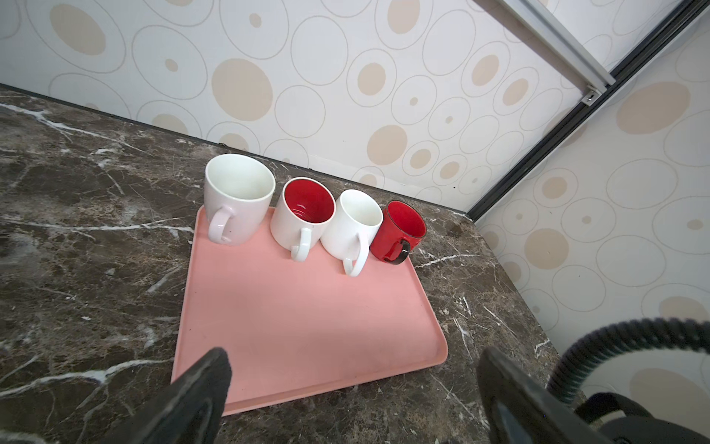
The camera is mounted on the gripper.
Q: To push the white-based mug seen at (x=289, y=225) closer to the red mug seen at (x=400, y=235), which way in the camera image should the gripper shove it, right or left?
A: right
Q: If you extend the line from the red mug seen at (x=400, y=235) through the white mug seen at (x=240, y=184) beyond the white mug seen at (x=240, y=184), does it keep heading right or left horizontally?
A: left
